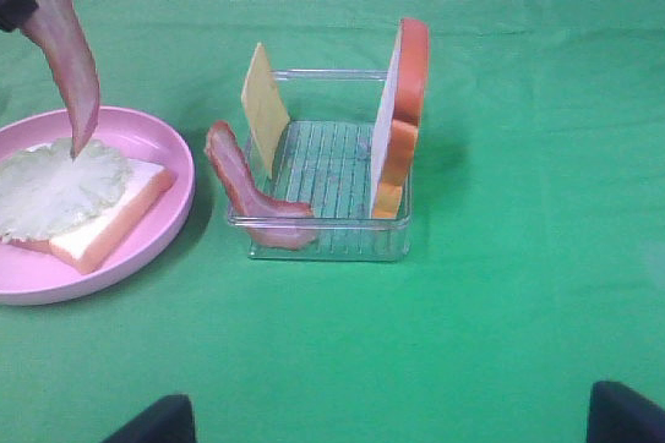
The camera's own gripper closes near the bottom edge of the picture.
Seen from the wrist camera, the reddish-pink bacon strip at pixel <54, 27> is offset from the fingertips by 19.6 centimeters left.
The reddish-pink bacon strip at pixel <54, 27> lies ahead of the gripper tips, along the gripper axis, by 31.1 centimeters.
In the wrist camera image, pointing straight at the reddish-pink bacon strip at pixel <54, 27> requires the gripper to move up.
